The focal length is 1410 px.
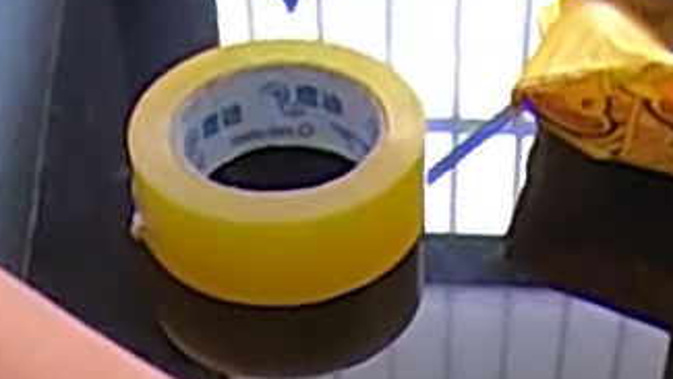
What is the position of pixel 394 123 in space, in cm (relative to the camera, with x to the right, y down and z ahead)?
(2.1, -2.4, 52.4)

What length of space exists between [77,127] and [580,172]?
0.20m

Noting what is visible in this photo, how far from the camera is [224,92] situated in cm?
55.4

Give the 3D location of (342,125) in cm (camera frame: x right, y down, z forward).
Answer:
(0.3, -2.6, 56.9)

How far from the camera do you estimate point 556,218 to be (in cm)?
56.9

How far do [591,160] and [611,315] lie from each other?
0.257ft

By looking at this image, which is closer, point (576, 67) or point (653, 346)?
point (576, 67)

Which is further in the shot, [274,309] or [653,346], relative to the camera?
[653,346]

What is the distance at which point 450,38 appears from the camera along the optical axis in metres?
2.88

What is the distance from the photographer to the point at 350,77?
0.56 metres

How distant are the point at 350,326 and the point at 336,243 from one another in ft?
0.14

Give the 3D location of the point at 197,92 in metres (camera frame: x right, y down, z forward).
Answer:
(-0.053, -0.037, 0.553)

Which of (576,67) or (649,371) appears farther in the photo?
(649,371)

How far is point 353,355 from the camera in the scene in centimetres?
54.1

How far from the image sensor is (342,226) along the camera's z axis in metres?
0.51

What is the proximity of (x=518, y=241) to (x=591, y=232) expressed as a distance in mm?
35

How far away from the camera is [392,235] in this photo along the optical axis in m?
0.52

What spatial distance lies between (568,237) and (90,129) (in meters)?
0.20

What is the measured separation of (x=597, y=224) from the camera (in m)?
0.56

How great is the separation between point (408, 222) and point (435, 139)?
230.3 cm

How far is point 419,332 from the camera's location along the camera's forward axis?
598 mm
